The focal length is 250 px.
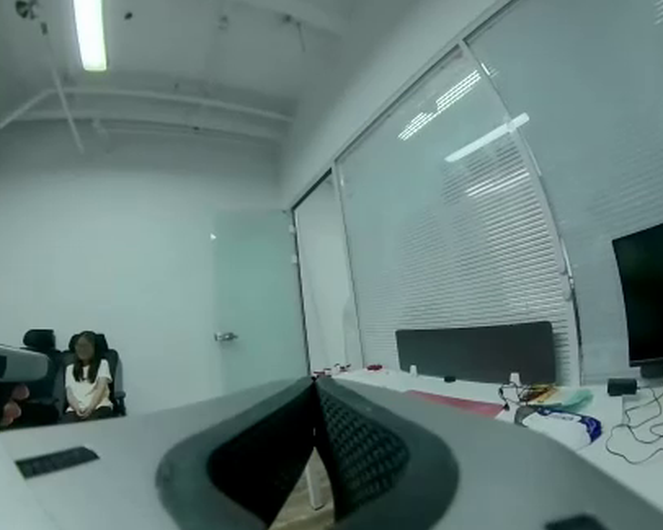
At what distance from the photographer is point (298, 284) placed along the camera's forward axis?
247.2cm

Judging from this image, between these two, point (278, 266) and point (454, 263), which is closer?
point (454, 263)

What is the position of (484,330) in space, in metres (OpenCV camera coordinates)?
(0.626, 0.270, 0.916)

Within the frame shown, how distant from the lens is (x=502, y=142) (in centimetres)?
85.7

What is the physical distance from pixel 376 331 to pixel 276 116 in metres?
2.413

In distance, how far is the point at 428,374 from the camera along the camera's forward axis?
114.2 cm

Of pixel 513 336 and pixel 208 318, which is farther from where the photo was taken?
pixel 208 318

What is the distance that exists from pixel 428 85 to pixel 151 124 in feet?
8.970

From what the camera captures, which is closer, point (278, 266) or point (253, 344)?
point (253, 344)

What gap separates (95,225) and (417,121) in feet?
9.100

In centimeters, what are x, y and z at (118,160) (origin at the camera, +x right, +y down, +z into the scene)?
(-219.0, -106.6, 191.7)

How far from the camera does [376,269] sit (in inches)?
60.47

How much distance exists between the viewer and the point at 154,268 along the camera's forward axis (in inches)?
77.56

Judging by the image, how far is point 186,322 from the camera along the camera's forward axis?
2.025 m

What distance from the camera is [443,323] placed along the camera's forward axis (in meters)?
1.133

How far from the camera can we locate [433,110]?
112.8 centimetres

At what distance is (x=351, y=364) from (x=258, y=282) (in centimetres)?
137.4
